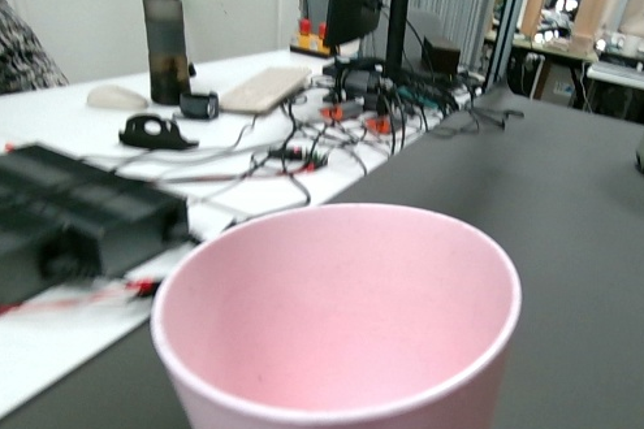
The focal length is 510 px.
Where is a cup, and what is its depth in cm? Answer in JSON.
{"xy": [331, 338], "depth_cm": 14.2}
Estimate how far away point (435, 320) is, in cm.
13.4
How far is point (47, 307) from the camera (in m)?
0.468
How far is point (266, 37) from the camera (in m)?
2.541
